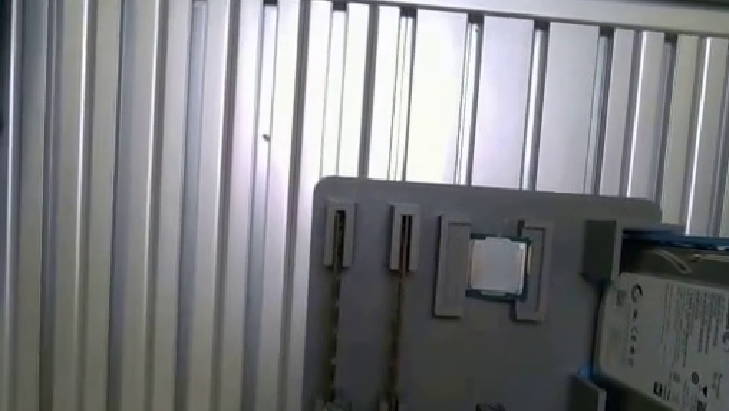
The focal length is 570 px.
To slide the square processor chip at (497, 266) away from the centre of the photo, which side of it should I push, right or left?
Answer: left
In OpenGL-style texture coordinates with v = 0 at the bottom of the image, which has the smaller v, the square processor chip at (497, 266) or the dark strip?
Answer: the dark strip
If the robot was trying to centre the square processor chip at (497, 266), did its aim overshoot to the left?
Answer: yes
